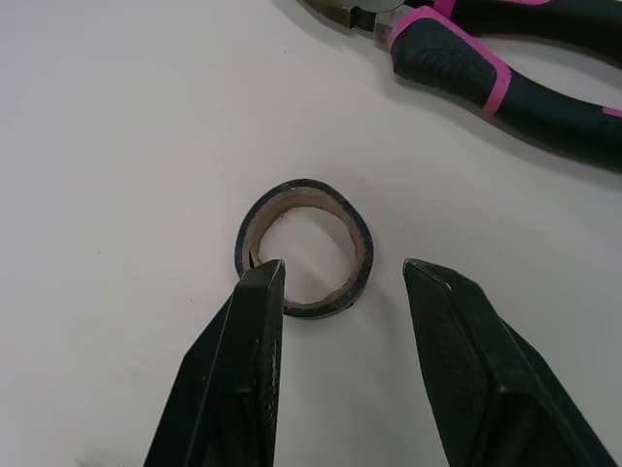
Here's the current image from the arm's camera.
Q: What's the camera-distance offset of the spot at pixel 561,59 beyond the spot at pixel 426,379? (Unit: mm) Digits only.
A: 46
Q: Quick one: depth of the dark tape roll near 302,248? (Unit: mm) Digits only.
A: 122
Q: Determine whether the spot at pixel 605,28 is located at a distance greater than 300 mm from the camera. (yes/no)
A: No
